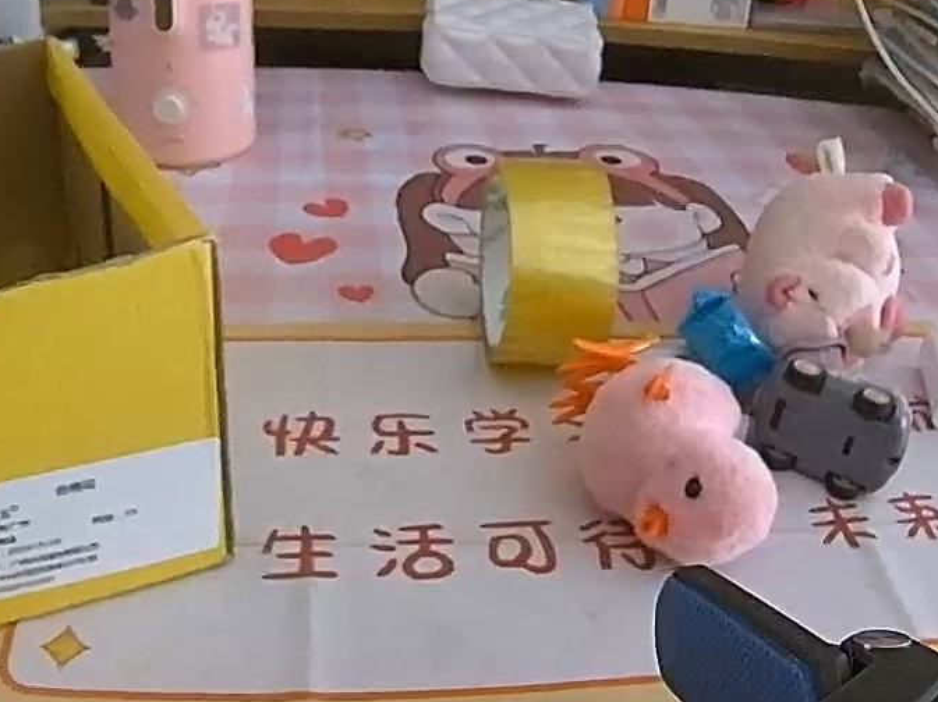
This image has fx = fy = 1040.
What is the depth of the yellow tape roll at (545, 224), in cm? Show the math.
True span: about 8.1 cm
Edges: (549, 160), (549, 368)
Span in the image = 368 - 160 = 208 px
Depth = focal length * true span / span in the image = 1040 * 8.1 / 208 = 40.5 cm
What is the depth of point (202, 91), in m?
0.570
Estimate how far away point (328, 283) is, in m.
0.479
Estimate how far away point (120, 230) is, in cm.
34.6
